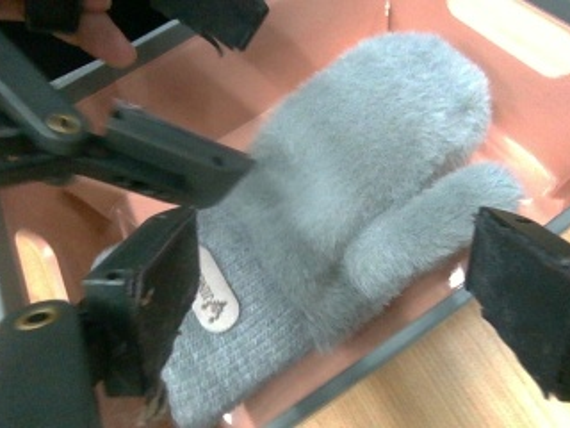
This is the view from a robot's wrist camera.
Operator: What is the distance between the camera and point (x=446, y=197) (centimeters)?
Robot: 15.7 cm
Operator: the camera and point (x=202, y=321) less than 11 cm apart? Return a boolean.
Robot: False
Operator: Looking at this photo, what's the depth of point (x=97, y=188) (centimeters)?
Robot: 24.1 cm
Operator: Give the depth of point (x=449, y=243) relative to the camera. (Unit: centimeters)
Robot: 15.1 cm
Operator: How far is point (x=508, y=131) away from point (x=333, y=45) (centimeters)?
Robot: 12.6 cm
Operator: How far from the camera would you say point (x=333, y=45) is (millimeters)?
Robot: 265 mm
